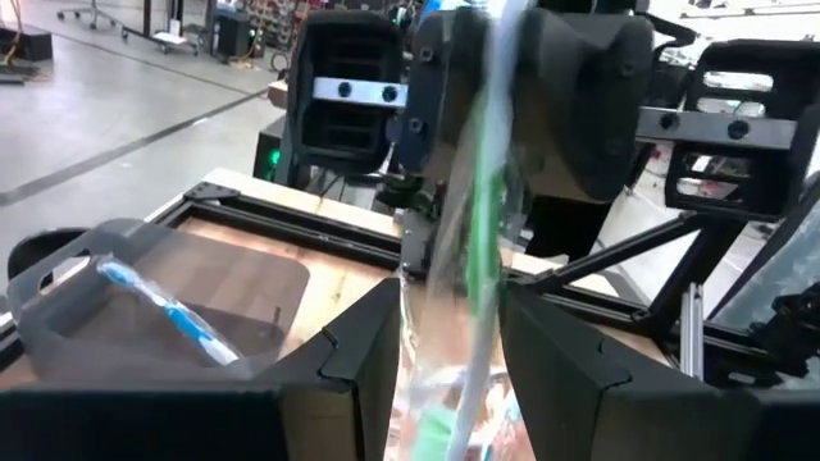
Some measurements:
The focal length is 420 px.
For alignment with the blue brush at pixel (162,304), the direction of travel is left.
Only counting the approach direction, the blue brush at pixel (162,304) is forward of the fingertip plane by 9 in.
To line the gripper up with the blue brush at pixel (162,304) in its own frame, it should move 9 in left and 5 in down.
